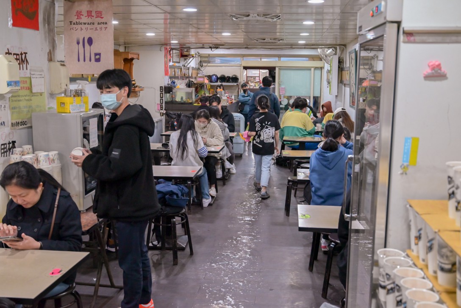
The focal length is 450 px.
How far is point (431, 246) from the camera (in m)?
1.682
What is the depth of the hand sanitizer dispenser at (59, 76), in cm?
410.9
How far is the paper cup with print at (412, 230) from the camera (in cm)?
188.0
